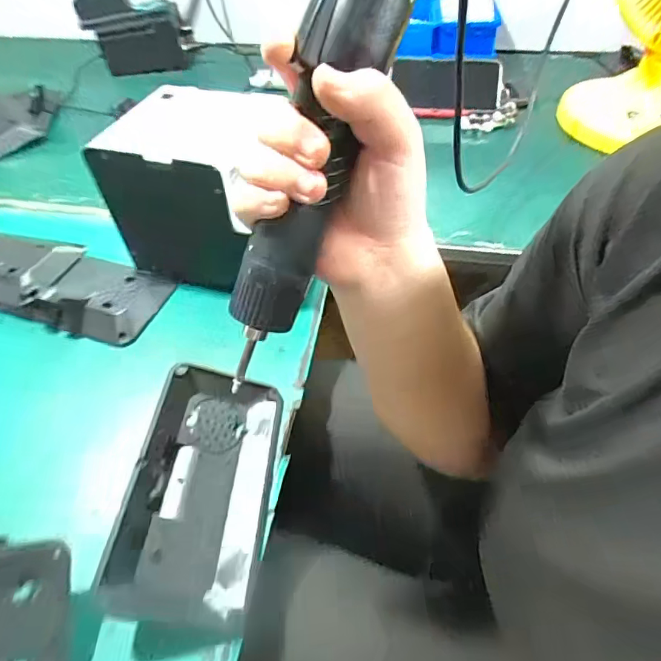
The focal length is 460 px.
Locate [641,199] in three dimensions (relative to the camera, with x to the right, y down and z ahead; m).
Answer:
(0.152, -0.065, 0.216)

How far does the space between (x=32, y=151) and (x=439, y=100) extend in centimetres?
63.7

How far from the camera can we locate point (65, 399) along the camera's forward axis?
0.453 m

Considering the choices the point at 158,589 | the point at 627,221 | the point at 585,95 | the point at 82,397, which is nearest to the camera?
the point at 627,221

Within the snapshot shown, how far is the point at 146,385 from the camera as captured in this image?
47.8cm

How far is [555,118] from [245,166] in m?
0.502

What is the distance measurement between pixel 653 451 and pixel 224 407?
0.893 ft

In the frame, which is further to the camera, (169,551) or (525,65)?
(525,65)

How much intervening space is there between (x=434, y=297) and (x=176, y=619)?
0.760 feet

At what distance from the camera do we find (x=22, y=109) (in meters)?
0.706

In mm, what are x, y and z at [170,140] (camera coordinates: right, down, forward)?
(-150, -179, 412)

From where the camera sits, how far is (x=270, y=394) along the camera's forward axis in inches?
14.57

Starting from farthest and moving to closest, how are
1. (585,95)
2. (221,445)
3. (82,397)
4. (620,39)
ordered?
(620,39)
(585,95)
(82,397)
(221,445)

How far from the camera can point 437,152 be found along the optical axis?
641 millimetres

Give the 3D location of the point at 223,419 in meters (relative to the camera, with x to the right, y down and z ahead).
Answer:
(-0.081, 0.065, 0.361)

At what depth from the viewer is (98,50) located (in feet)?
2.777

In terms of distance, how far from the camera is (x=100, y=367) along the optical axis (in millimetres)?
458

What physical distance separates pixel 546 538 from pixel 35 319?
1.485 ft

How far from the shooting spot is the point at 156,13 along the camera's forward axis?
29.96 inches

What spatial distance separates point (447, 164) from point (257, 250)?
1.724 feet

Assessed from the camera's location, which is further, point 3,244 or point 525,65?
point 525,65

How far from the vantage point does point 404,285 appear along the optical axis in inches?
9.45
